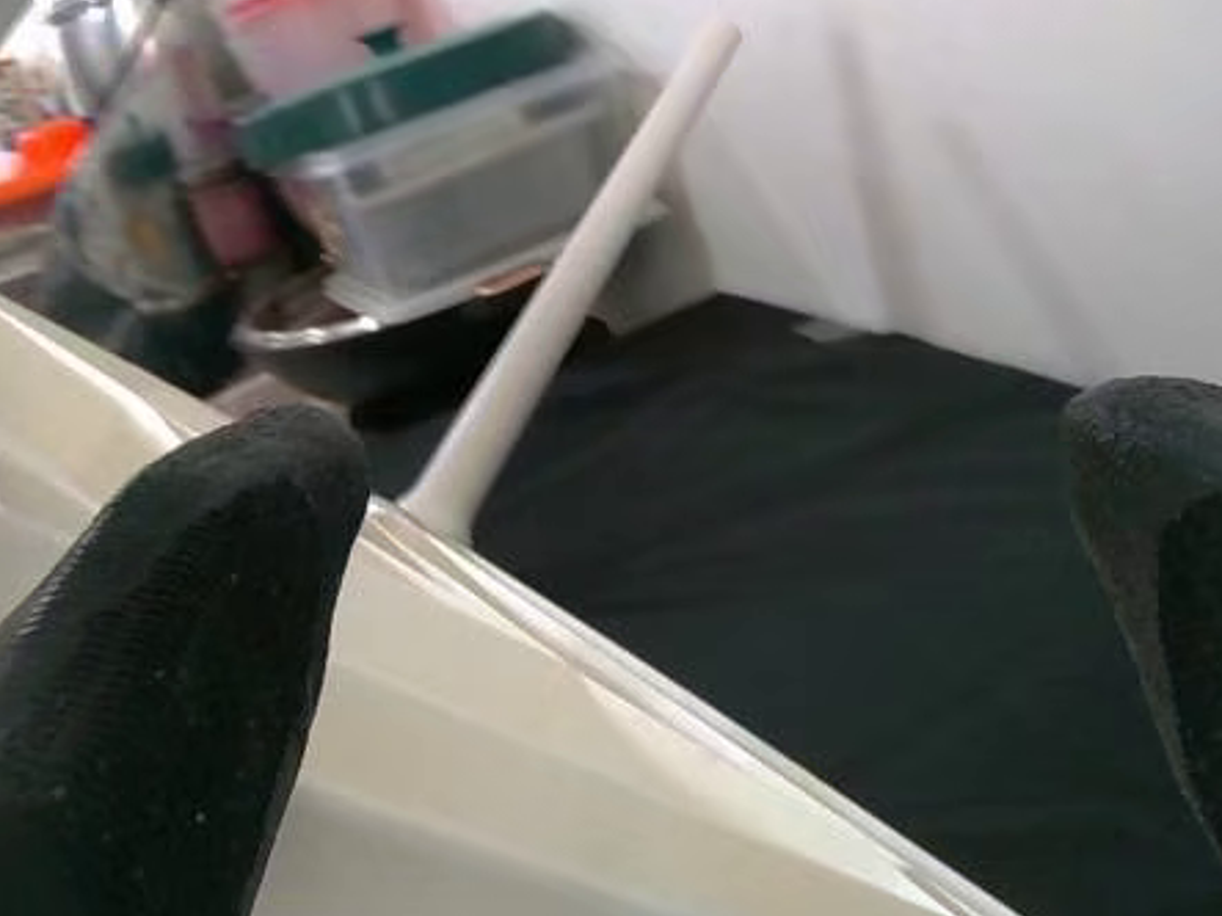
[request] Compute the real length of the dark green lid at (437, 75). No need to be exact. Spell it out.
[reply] thirteen inches
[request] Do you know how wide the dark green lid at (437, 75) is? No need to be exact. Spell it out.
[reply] two inches
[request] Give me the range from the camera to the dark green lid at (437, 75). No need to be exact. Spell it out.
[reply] thirty-nine inches
